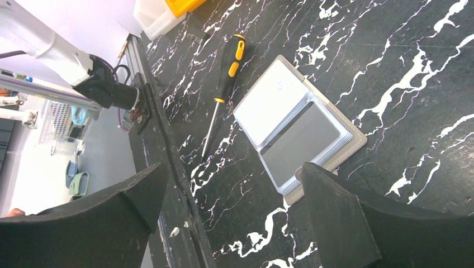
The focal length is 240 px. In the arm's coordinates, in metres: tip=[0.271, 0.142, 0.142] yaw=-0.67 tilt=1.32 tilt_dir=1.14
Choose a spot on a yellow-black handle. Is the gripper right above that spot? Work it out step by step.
Yellow-black handle: pixel (234, 48)
Spot straight below the gripper: (325, 188)
Error right in the image ≈ -0.096 m
Error up in the image ≈ 0.208 m
Image right, in the arm's axes = (cos(yaw), sin(yaw)) = (cos(-0.67), sin(-0.67)) = (0.784, -0.621)
Image up, in the arm's axes = (-sin(yaw), cos(yaw)) = (0.621, 0.784)
Move = error right · image right + error up · image up = -0.096 · (0.784, -0.621) + 0.208 · (0.621, 0.784) = (0.054, 0.223) m
Goal = tip + move = (0.271, 0.142) + (0.054, 0.223) = (0.325, 0.365) m
Distance to move = √(0.054² + 0.223²) = 0.229 m
Lined up (within 0.02 m)? 0.229 ≥ 0.02, so no
